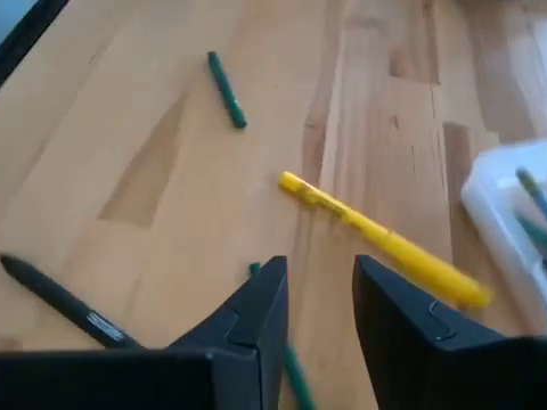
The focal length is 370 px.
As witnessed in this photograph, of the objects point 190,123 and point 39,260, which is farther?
point 190,123

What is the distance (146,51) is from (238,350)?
285 mm

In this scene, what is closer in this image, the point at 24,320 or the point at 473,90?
the point at 24,320

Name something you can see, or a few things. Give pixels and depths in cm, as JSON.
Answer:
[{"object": "highlighter", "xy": [381, 238], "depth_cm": 21.3}]

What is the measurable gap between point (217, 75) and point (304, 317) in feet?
0.604

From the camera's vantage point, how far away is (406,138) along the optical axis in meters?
0.266

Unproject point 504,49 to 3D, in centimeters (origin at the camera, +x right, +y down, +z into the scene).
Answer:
(21.2, -14.3, 33.0)

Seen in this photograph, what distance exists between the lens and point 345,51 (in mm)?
308

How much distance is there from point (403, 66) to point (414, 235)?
15.8 cm

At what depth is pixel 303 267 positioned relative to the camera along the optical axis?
21.1 centimetres

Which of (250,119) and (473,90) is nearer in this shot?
(250,119)

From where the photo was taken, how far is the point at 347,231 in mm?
224

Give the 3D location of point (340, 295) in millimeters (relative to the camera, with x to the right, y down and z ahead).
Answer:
(37, 50, 204)

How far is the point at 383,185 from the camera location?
244 millimetres

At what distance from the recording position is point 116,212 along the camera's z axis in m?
0.218

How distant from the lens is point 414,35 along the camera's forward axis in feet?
1.074

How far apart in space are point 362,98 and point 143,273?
20.0 cm

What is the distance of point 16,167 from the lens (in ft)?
0.744
